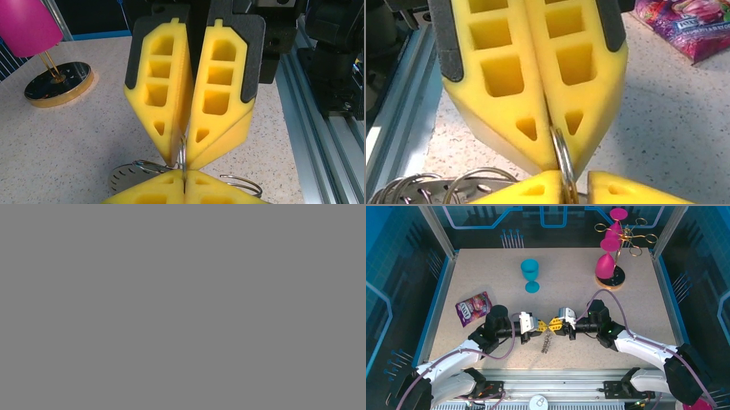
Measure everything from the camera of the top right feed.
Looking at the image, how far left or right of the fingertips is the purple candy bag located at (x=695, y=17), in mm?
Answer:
149 millimetres to the right
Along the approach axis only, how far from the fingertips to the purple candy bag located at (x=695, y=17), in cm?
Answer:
36.2 centimetres
